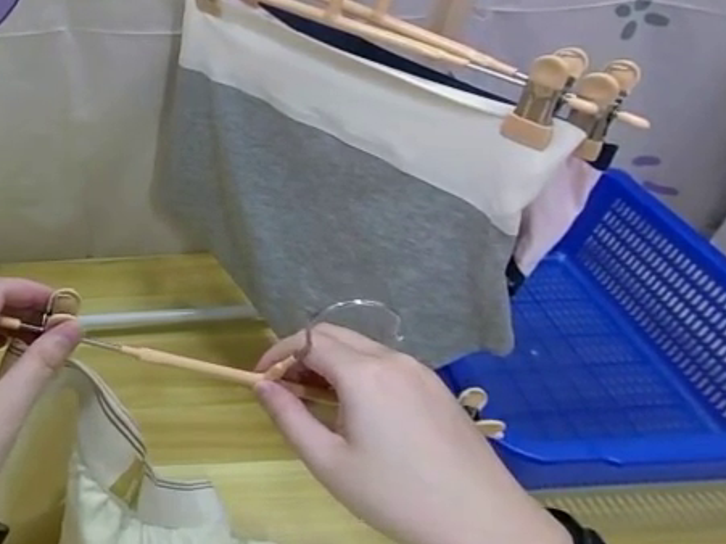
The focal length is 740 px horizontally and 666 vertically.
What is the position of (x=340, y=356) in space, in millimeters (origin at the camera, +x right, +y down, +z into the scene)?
(-12, 44, 378)

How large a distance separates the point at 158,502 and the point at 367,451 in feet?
0.678

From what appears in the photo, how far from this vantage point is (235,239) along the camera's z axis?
593 mm

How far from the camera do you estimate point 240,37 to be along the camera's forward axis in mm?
493

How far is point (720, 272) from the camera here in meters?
0.708

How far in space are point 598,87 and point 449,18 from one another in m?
0.115

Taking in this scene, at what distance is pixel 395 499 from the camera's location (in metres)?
0.356

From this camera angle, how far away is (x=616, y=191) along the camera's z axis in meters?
0.807

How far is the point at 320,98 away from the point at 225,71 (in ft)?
0.273

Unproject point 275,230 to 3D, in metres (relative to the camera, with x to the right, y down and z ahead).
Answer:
(-0.061, -0.033, 0.553)

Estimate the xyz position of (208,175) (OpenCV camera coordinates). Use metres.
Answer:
(-0.118, -0.083, 0.585)

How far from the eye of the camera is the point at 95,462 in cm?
38.8

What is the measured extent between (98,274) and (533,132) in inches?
18.80

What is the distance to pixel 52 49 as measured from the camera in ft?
1.787

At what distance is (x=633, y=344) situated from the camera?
0.766 metres

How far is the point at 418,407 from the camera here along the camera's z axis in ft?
1.202

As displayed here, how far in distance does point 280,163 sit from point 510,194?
0.167 m
